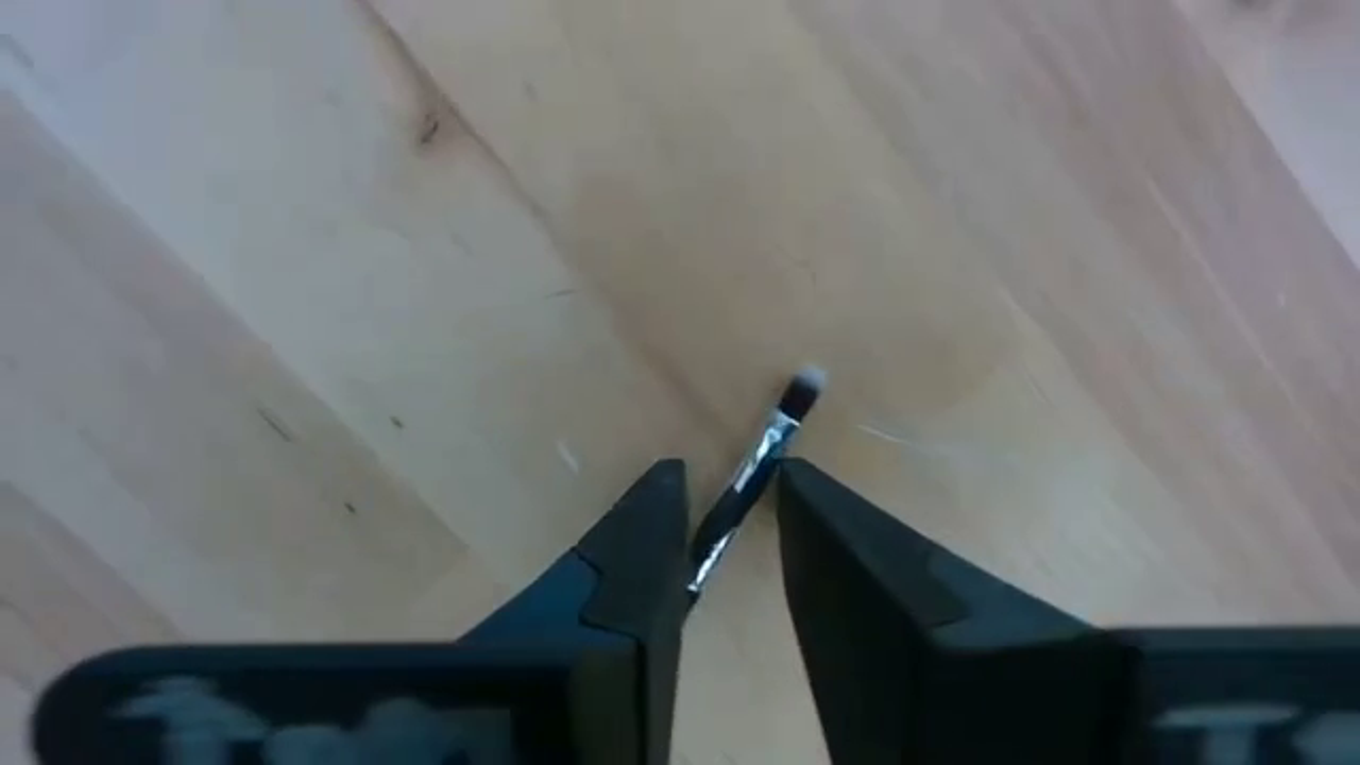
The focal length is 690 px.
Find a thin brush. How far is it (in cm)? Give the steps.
Location: (719, 523)
Edge pixels: (693, 570), (817, 367)
Span in the image = √((817 − 693)² + (570 − 367)²) = 238 px
Actual span ≈ 3.6 cm
Depth = focal length × actual span ÷ span in the image = 690 × 3.6 ÷ 238 = 10.4 cm
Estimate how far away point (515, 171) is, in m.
0.096
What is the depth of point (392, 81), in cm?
9.3
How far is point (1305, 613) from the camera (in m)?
0.110
